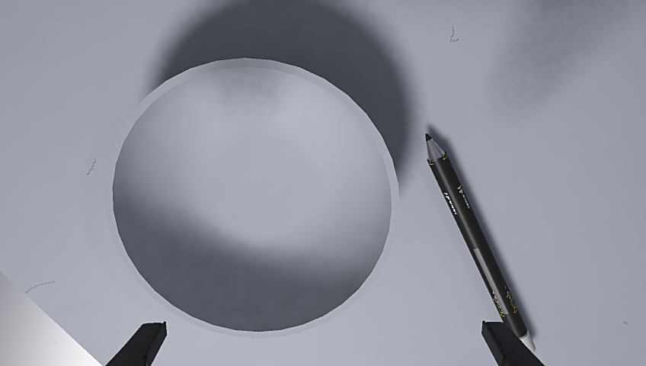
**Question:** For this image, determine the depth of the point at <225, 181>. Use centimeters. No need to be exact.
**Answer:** 23cm

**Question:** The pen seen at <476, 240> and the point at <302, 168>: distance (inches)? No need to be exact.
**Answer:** 3in

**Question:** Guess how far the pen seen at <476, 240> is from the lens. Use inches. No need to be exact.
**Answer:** 9in

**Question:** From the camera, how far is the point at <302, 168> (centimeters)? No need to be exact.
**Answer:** 23cm

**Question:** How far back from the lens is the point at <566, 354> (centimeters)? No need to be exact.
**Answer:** 25cm

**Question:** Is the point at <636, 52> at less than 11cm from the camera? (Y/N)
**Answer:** N

